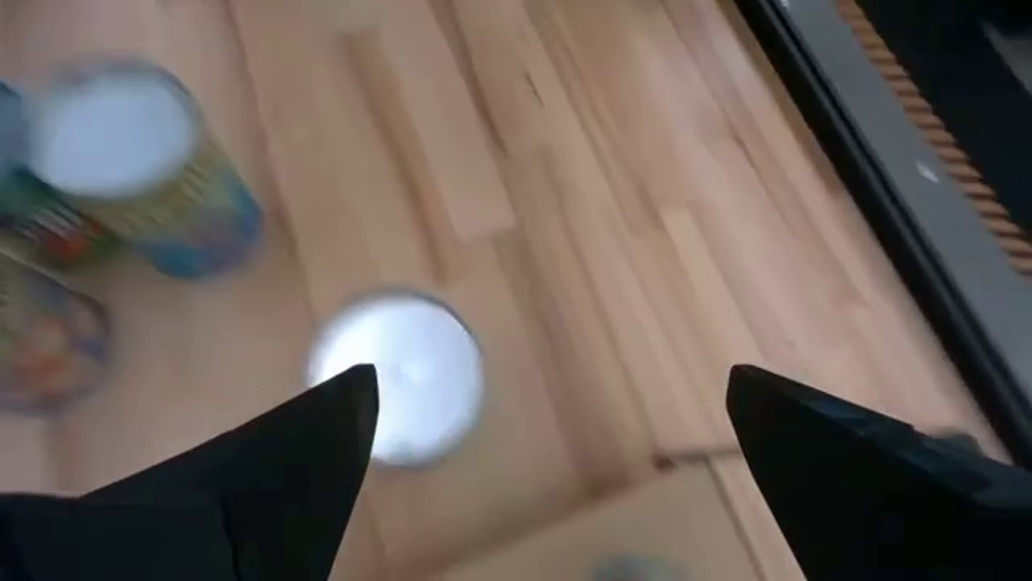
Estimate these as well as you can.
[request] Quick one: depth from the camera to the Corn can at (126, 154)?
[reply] 0.217 metres.
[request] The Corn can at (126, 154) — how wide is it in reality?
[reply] 0.063 metres.
